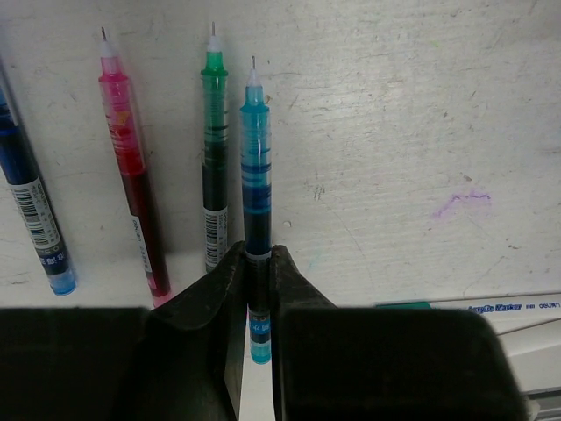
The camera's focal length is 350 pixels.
### Length of the straight line joining the red pen at <131, 175> and the light-blue pen at <256, 159>? In inches, please. Number only.
2.0

### Which is further off, the spot at pixel <536, 352> or the spot at pixel <364, 90>?
spot at pixel <536, 352>

### From where this photo was taken, how far away is the dark blue pen at <26, 193>? In inches, please. Number only.
4.9

### How far back from the lens is the light-blue pen at <256, 159>? In inches, please. Number only.
4.2

### Looking at this photo, what's the depth of the green pen at <213, 149>? In inches, please. Number only.
4.8

